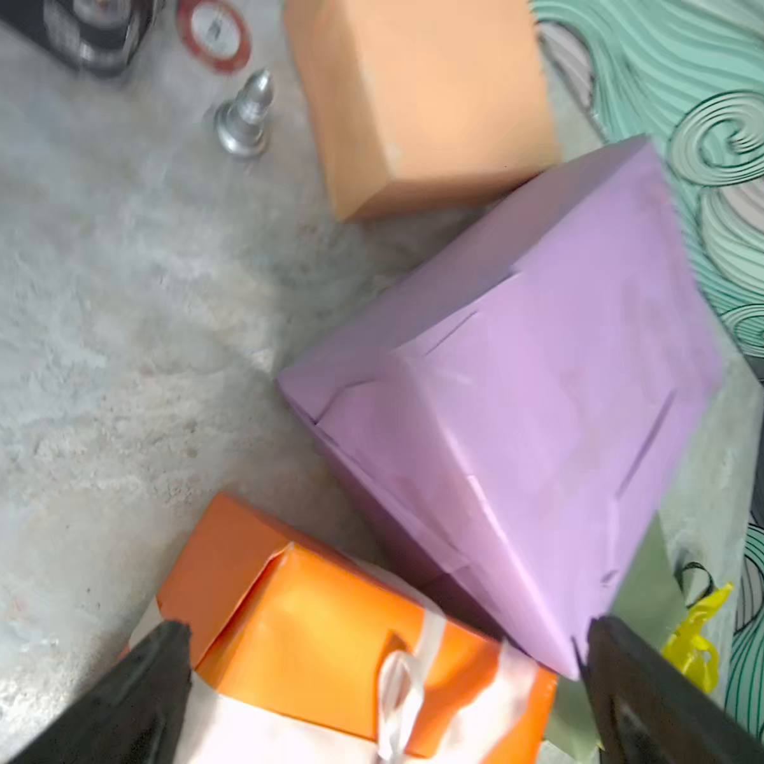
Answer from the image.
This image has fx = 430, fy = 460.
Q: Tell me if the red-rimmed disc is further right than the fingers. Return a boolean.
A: false
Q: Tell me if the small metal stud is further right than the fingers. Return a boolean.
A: false
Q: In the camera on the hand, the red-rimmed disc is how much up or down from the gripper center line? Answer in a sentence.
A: The gripper-frame vertical offset from the gripper line to the red-rimmed disc comes out to 15.0cm up.
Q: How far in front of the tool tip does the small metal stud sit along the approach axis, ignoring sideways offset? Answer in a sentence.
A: Depth-wise, along the approach, the small metal stud lies in front of the fingers by 20.1cm.
